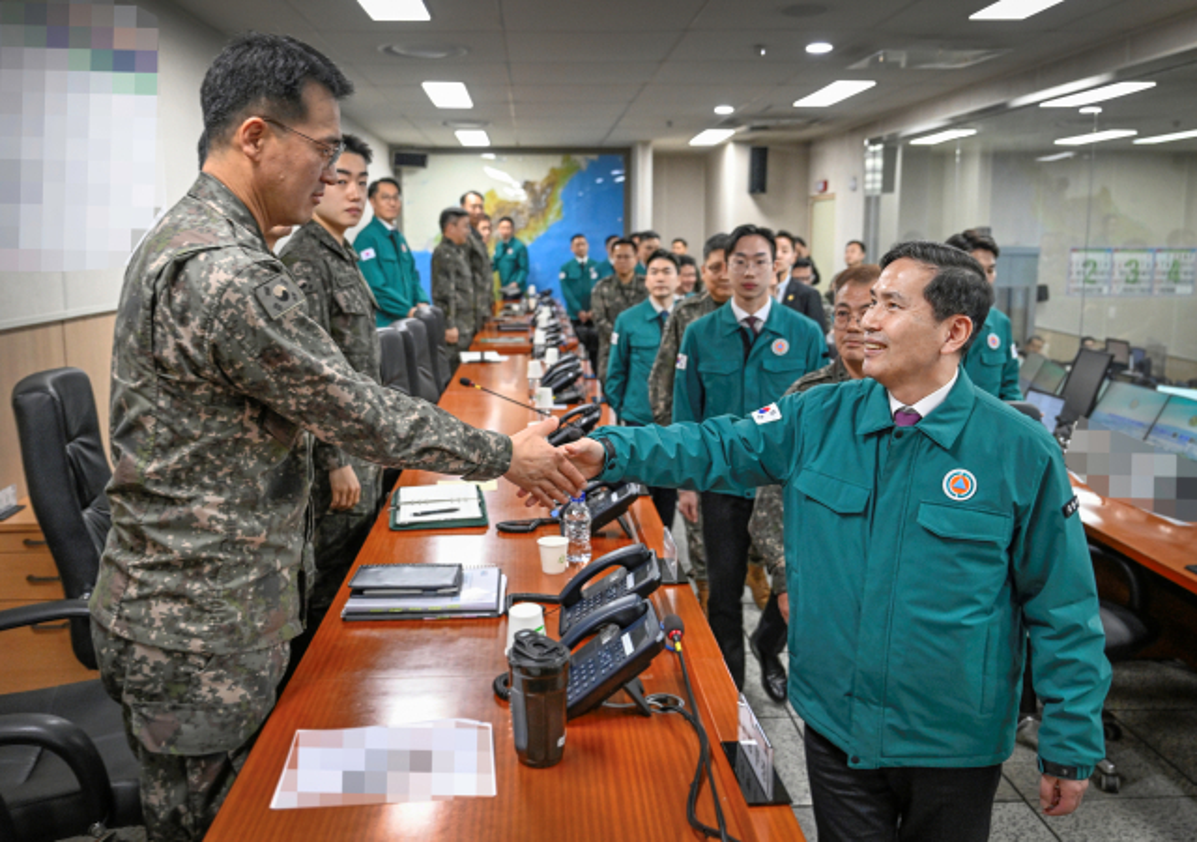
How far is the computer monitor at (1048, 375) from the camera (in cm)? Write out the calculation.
Opposite edges: (1056, 362), (1042, 393)
True span ≈ 21.6 cm
Span in pixels = √((1056 - 1042)² + (393 - 362)²) = 34 px
Focal length ≈ 860 px
Depth = focal length · true span / span in pixels = 860 · 21.6 / 34 = 546.4 cm
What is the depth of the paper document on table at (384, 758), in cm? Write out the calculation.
Opposite edges: (281, 771), (493, 755)
True span ≈ 32.2 cm
Span in pixels = √((493 - 281)² + (771 - 755)²) = 213 px
Depth = focal length · true span / span in pixels = 860 · 32.2 / 213 = 130.0 cm
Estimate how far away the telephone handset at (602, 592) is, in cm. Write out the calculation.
Opposite edges: (560, 610), (658, 564)
True span ≈ 21.9 cm
Span in pixels = √((658 - 560)² + (610 - 564)²) = 108 px
Depth = focal length · true span / span in pixels = 860 · 21.9 / 108 = 174.4 cm
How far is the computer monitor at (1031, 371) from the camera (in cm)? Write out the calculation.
Opposite edges: (1043, 355), (1021, 394)
True span ≈ 31.0 cm
Span in pixels = √((1043 - 1021)² + (394 - 355)²) = 45 px
Depth = focal length · true span / span in pixels = 860 · 31.0 / 45 = 592.4 cm
